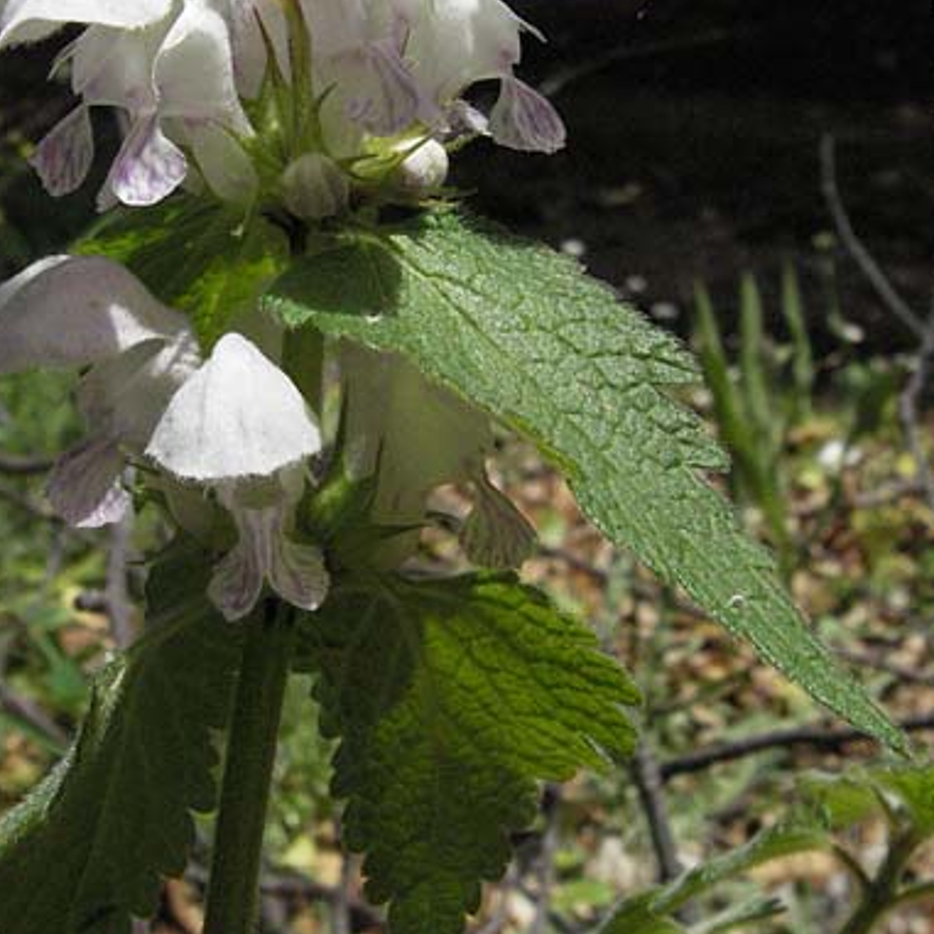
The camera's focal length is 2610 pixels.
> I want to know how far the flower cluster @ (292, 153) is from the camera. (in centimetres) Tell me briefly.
I'd say 25.4 centimeters.
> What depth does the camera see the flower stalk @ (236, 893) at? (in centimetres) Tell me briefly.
I'd estimate 25.8 centimeters.
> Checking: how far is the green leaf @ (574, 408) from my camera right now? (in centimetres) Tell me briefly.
That's 23.4 centimeters.
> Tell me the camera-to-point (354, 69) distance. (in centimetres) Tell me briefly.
The camera is 24.9 centimeters from point (354, 69).
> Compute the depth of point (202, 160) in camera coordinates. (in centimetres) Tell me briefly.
Its depth is about 25.2 centimeters.
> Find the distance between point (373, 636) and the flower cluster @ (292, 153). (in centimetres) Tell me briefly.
Around 5.2 centimeters.
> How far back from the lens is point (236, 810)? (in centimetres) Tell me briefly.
I'd say 25.7 centimeters.
